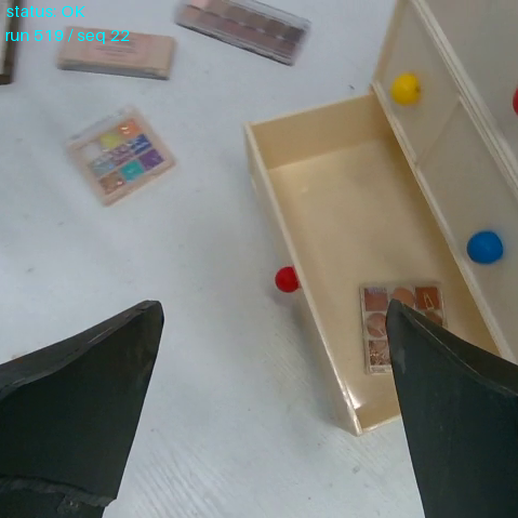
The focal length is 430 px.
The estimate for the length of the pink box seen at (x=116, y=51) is 10.8 centimetres.
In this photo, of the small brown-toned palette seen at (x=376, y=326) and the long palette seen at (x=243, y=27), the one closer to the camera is the small brown-toned palette.
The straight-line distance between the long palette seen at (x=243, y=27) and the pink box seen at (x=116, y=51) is 12.6 centimetres.
